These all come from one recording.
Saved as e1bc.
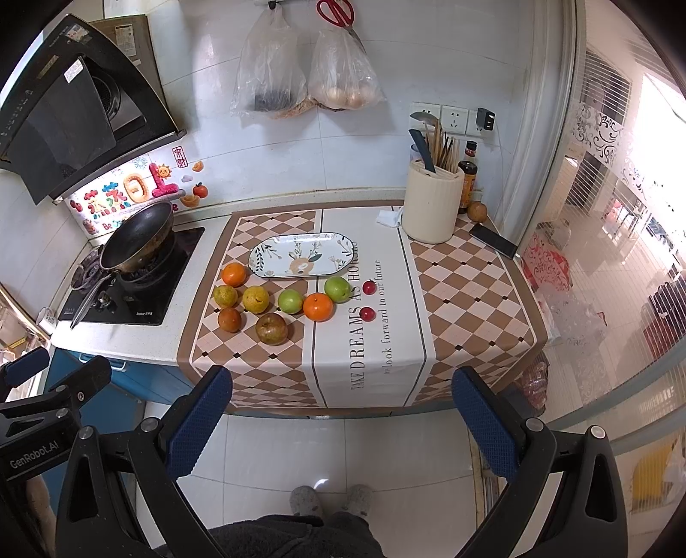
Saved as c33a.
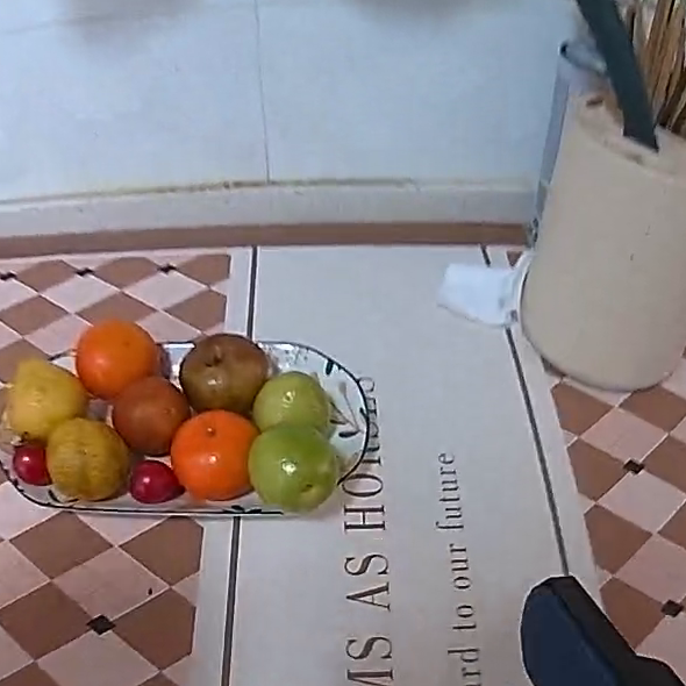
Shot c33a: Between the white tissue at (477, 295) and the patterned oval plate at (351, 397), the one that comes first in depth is the patterned oval plate.
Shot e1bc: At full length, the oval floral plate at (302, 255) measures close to 28 centimetres.
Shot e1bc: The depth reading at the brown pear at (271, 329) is 52 centimetres.
